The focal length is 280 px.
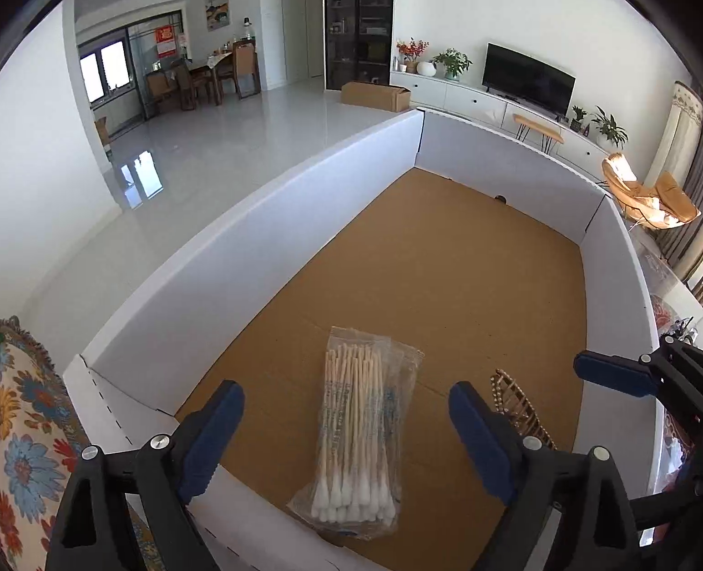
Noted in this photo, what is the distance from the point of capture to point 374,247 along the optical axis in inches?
10.47

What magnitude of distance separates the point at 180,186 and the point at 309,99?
6.652ft

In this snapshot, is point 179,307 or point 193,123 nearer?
point 179,307

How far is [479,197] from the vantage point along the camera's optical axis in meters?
0.35

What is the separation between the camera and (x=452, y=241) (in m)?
0.28

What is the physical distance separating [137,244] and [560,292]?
66.43 inches

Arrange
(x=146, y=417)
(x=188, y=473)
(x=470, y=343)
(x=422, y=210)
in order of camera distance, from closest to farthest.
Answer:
(x=188, y=473), (x=146, y=417), (x=470, y=343), (x=422, y=210)

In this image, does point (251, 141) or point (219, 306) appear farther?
point (251, 141)

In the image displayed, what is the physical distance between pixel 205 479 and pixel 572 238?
45.8 cm

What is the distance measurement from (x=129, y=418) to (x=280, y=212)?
0.557 feet

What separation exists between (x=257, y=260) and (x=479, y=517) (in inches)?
9.33

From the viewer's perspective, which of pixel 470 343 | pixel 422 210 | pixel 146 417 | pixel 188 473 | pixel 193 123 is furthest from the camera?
pixel 193 123

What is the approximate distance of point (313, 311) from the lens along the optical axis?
217 mm

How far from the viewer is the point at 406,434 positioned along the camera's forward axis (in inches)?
6.28

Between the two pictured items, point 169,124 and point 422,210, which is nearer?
point 422,210

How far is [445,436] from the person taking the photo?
15.8 centimetres

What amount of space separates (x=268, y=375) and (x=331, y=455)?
72mm

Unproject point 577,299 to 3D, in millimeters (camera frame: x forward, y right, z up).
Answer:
(238, 253, -9)

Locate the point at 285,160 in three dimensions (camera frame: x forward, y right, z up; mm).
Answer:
(1671, -426, 826)

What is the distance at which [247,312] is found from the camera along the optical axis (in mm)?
202

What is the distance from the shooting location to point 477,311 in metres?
0.22

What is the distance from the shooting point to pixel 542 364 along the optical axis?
19.1cm

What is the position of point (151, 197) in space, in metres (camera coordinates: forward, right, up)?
(1.482, -1.348, 0.631)
